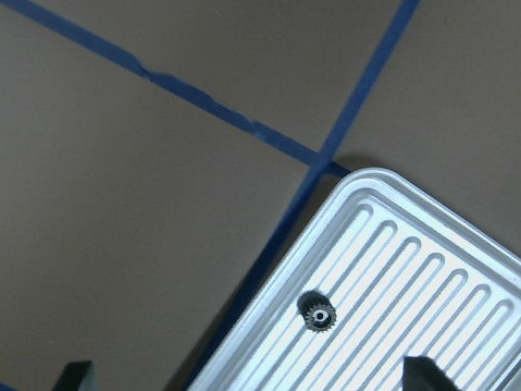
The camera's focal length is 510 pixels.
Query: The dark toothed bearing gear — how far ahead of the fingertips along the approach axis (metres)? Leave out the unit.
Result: 0.180
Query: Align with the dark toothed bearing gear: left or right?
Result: right
